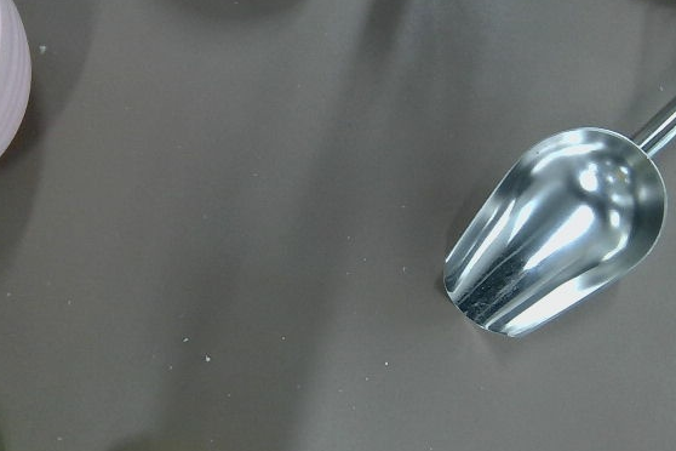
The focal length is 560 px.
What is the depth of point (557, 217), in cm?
35.7
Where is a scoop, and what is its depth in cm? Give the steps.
Position in the image: (572, 217)
Endpoints: (571, 130), (647, 254)
Apparent size = sqrt((647 - 571)**2 + (254 - 130)**2) = 145 px
Real size ~ 9.1 cm
Distance from the camera = focal length * real size / apparent size = 560 * 9.1 / 145 = 35.1 cm
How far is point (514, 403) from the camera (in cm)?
36.7
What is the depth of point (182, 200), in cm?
38.1
